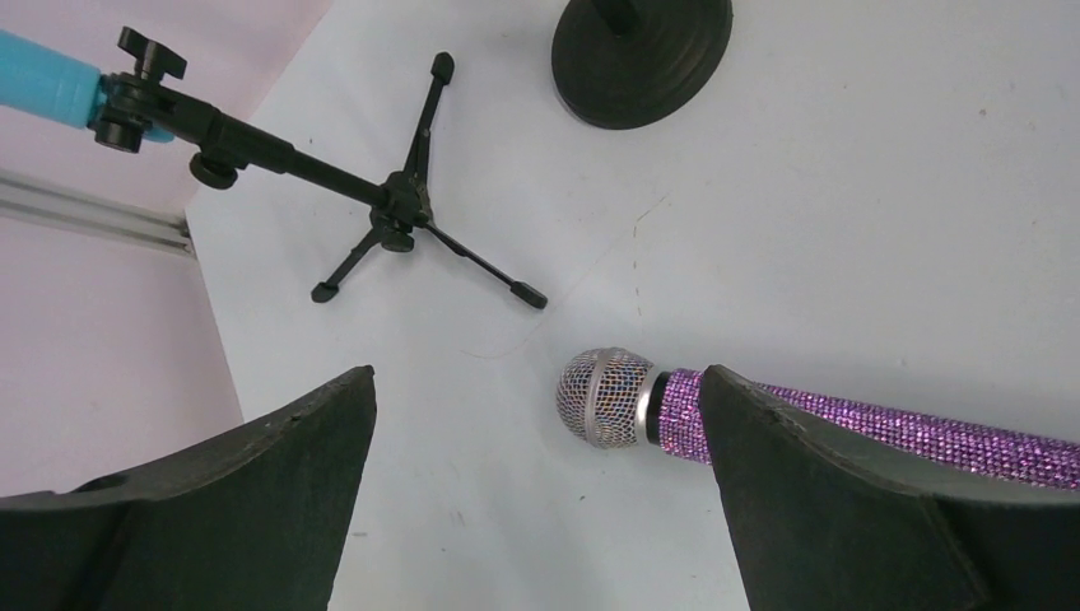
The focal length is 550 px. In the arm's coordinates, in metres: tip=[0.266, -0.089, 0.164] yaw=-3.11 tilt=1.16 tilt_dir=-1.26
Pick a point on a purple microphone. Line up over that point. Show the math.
Purple microphone: at (628, 404)
Going straight down, the gripper lands at: (675, 393)
Offset right in the image ≈ -0.021 m
Offset up in the image ≈ -0.004 m
Image right, in the arm's axes = (cos(yaw), sin(yaw)) = (cos(-3.11), sin(-3.11)) = (-1.000, -0.032)
Image up, in the arm's axes = (-sin(yaw), cos(yaw)) = (0.032, -1.000)
Move = offset right · image right + offset up · image up = -0.021 · (-1.000, -0.032) + (-0.004) · (0.032, -1.000) = (0.021, 0.005) m
New position = tip + move = (0.266, -0.089) + (0.021, 0.005) = (0.287, -0.084) m
Distance to move = √(0.021² + 0.005²) = 0.022 m
Lined up to begin with (within 0.02 m)? 0.022 ≥ 0.02, so no
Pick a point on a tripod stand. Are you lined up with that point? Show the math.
Tripod stand: at (144, 107)
Going straight down, the gripper lands at: (675, 393)
Offset right in the image ≈ -0.186 m
Offset up in the image ≈ 0.125 m
Image right, in the arm's axes = (cos(yaw), sin(yaw)) = (cos(-3.11), sin(-3.11)) = (-1.000, -0.032)
Image up, in the arm's axes = (-sin(yaw), cos(yaw)) = (0.032, -1.000)
Move = offset right · image right + offset up · image up = -0.186 · (-1.000, -0.032) + 0.125 · (0.032, -1.000) = (0.190, -0.119) m
New position = tip + move = (0.266, -0.089) + (0.190, -0.119) = (0.456, -0.208) m
Distance to move = √(0.190² + (-0.119)²) = 0.224 m
Lined up (within 0.02 m)? 0.224 ≥ 0.02, so no
